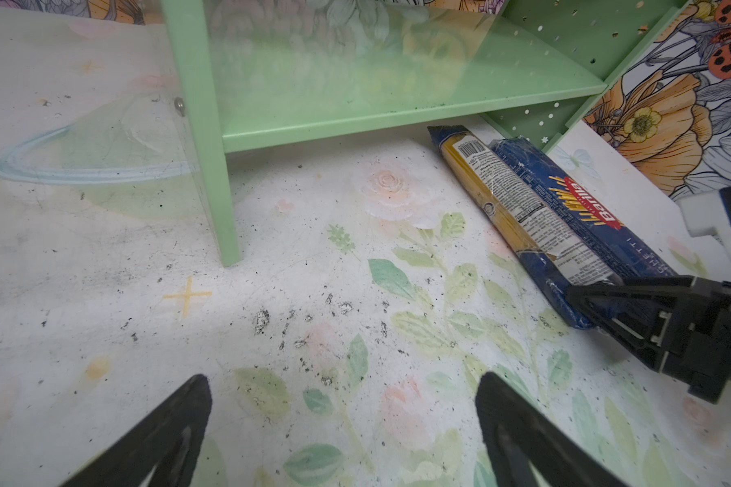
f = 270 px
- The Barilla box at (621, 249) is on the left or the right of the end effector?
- right
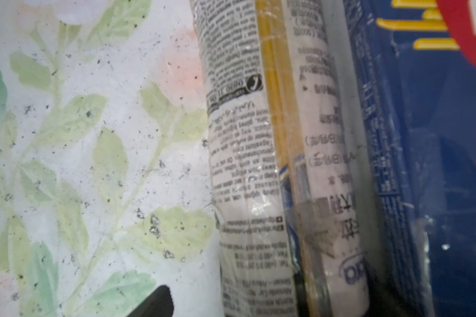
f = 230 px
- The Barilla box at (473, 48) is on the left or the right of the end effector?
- right
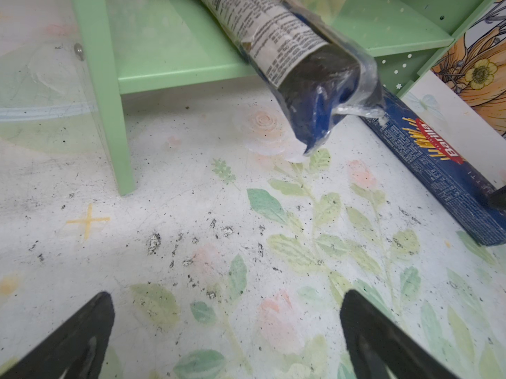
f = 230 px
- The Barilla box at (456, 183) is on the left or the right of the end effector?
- right
